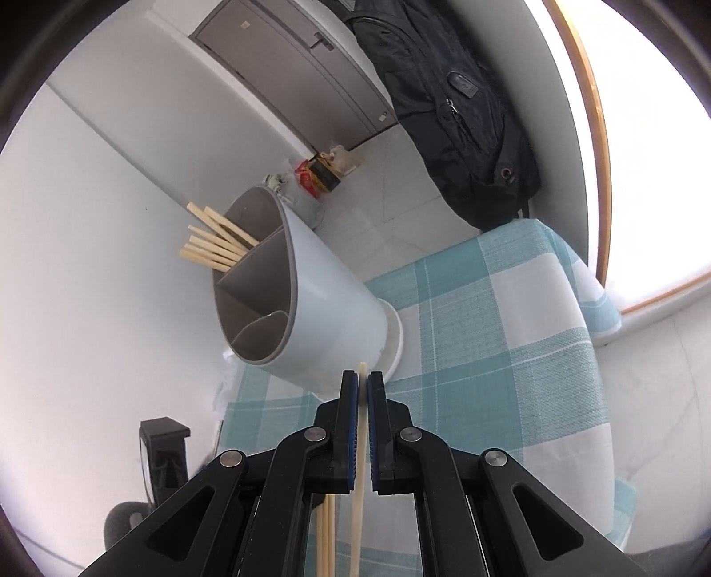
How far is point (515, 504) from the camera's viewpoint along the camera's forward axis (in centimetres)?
4.3

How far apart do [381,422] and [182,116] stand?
2.077m

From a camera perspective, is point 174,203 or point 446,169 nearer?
point 446,169

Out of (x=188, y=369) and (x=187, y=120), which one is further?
(x=187, y=120)

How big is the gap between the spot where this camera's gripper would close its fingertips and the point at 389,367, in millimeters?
100

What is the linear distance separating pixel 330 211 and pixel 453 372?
5.277 feet

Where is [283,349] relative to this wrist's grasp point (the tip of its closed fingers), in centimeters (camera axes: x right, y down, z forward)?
(-5.4, -0.9, 4.3)

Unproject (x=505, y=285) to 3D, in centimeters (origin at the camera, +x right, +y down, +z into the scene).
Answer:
(12.1, -2.0, 21.4)

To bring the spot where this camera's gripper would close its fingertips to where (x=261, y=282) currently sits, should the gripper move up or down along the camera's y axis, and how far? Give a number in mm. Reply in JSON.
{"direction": "up", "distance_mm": 59}

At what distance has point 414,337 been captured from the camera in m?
0.249

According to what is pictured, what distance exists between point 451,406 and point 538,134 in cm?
33.4

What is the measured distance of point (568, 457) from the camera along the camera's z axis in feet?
0.379

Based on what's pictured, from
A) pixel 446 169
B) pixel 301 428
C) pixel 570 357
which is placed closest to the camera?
pixel 570 357

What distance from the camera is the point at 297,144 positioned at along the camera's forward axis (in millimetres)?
2169

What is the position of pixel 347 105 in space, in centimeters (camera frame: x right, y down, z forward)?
(-14.8, -176.0, 189.5)

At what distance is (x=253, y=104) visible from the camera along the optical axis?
1779mm

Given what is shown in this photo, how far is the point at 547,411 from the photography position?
14.2cm

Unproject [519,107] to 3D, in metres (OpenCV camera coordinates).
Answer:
(0.203, -0.263, 0.241)

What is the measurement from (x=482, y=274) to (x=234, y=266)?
0.219 metres

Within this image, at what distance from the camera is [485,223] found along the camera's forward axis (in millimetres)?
420

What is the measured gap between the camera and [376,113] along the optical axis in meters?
1.950

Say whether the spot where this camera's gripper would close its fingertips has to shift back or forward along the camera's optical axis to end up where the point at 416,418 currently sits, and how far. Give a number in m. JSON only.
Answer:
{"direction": "forward", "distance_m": 0.073}

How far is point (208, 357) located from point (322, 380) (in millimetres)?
1102

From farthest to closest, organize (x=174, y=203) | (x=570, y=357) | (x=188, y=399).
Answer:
(x=174, y=203) > (x=188, y=399) > (x=570, y=357)

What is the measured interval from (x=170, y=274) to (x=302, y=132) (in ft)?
6.177

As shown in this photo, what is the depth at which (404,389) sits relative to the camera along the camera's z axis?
0.225 meters

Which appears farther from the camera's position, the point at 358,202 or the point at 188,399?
the point at 358,202
